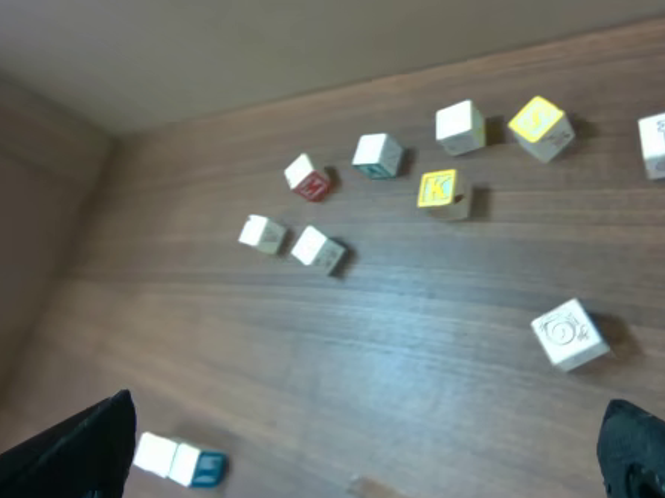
Query: Work out which of the spot at [415, 72] and the spot at [145, 306] is closer to the camera.
Result: the spot at [415, 72]
Query: So how far away from us is the spot at [518, 425] in this picture in centimeters? Roughly is fine.
Result: 30cm
Query: i need the depth for the spot at [90, 247]
Give it in centimeters. Roughly is fine.
Result: 82cm
Query: which one closer to camera, the spot at [554, 318] or the spot at [329, 244]?
Result: the spot at [554, 318]
Query: So how far away from us is the spot at [607, 360] in this picture in centimeters? Roughly is fine.
Result: 28cm
Query: I want to know how far the spot at [90, 247] is from the spot at [518, 425]. Give it in centimeters. Roughly is fine.
Result: 74cm
